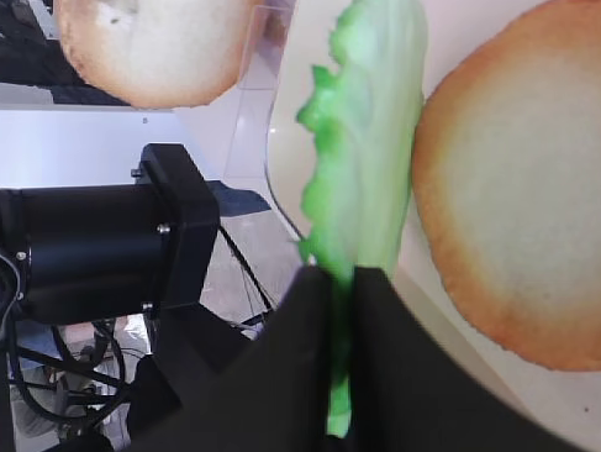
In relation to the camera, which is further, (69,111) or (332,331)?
(69,111)

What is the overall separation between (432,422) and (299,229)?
0.188 m

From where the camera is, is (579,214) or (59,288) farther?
(59,288)

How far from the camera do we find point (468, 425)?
0.066m

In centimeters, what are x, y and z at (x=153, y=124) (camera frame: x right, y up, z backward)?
(-23.3, 16.3, -97.2)

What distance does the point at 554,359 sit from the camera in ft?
0.521

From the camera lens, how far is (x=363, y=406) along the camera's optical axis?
0.096 m

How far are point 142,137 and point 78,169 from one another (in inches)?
4.19

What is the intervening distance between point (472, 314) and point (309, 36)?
13.1 centimetres

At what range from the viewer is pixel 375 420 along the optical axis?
0.073 metres

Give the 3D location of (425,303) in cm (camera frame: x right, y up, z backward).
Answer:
(4.6, -2.8, -22.2)

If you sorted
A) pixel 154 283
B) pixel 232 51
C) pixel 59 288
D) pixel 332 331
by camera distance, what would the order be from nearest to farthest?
pixel 332 331
pixel 232 51
pixel 59 288
pixel 154 283

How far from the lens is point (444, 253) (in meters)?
0.188

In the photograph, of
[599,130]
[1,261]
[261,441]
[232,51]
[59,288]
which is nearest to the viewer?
[261,441]

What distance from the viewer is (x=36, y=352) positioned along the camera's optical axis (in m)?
0.487

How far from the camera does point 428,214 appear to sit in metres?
0.192

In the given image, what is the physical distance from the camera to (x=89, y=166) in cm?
95.7

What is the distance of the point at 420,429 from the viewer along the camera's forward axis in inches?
2.59

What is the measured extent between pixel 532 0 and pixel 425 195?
0.067 meters

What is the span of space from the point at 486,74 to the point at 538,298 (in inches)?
2.51

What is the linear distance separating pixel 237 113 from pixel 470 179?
0.653 ft

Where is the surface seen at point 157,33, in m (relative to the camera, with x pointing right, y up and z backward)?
(-0.065, 0.087, -0.273)

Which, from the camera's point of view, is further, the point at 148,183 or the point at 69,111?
the point at 69,111
